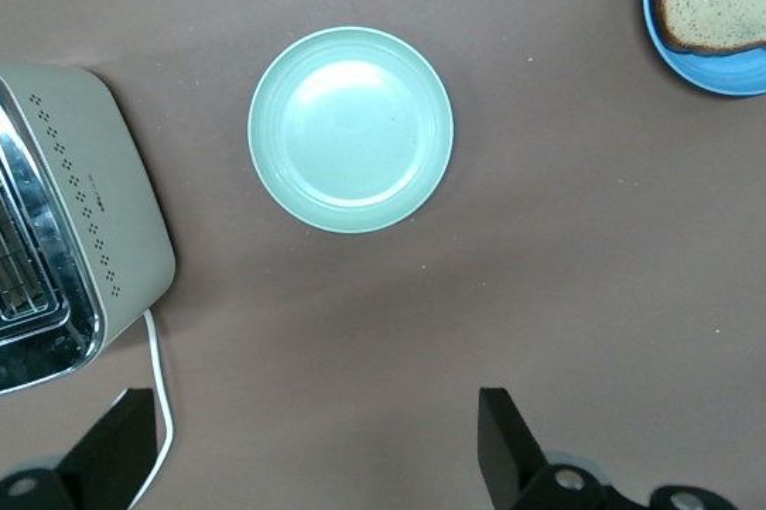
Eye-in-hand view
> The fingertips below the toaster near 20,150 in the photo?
yes
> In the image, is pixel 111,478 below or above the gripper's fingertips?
below
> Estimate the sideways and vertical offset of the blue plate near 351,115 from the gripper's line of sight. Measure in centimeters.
0.7 right and 10.5 up
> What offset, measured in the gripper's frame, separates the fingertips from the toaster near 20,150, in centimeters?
22.3 left, 7.2 up and 22.3 forward
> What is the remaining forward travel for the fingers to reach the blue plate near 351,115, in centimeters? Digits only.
39.0
